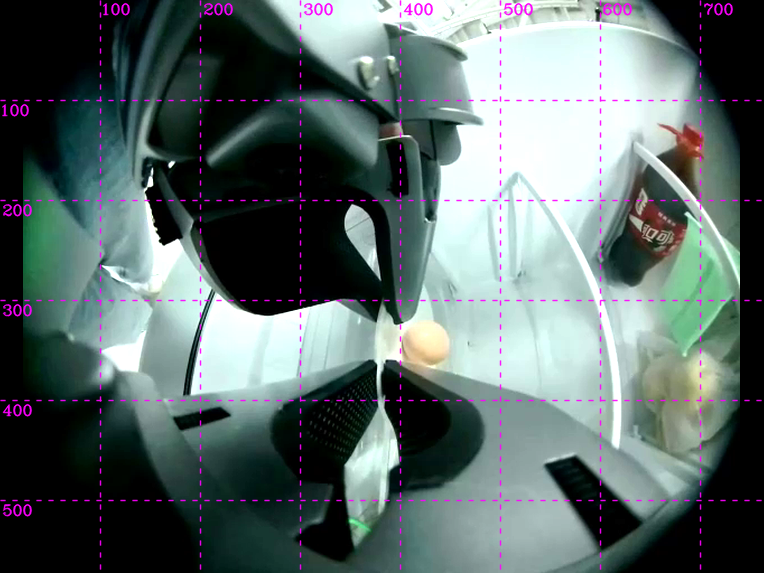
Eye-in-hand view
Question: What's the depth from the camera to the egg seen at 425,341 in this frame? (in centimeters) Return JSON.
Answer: {"result_cm": 13.0}

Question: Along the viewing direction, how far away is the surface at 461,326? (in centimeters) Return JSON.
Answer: {"result_cm": 37.3}

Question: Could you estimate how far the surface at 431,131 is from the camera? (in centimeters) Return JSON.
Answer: {"result_cm": 7.8}

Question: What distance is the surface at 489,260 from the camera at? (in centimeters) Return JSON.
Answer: {"result_cm": 29.5}

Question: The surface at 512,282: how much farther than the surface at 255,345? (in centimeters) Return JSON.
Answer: {"result_cm": 16.8}

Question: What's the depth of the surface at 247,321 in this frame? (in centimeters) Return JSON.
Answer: {"result_cm": 17.1}

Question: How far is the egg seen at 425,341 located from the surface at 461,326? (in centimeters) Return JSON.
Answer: {"result_cm": 29.1}

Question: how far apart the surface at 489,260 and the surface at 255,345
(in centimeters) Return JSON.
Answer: {"result_cm": 40.0}

